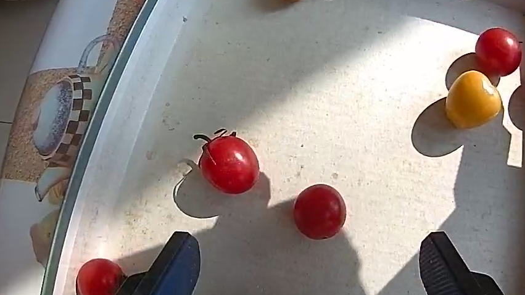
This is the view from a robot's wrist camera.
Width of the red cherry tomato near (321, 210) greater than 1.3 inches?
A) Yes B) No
B)
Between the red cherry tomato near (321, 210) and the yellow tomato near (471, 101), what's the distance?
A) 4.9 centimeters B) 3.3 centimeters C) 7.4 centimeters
C)
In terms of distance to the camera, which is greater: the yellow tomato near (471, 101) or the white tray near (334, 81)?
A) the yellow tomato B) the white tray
B)
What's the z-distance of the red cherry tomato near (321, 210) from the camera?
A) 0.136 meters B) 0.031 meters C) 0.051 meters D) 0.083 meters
A)
